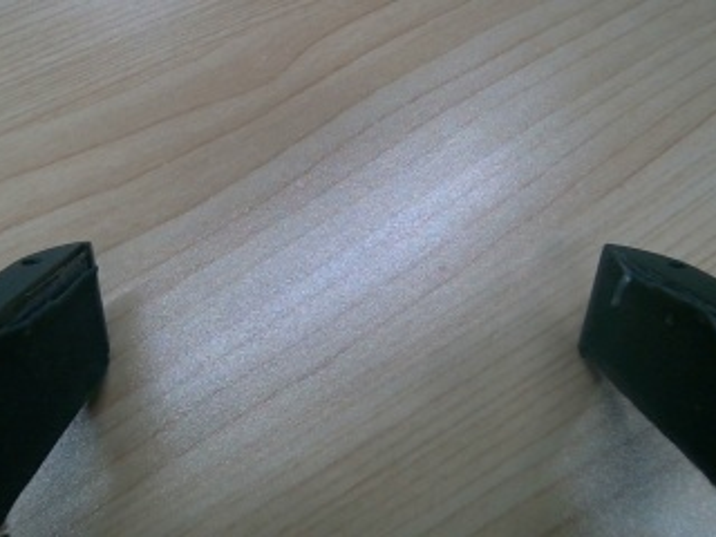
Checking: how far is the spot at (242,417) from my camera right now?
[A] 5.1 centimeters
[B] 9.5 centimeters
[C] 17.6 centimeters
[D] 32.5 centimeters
B
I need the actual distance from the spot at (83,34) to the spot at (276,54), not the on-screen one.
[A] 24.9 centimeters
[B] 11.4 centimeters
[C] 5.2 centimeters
C
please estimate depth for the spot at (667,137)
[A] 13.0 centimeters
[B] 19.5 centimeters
A
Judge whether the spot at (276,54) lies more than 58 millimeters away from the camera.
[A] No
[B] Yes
B
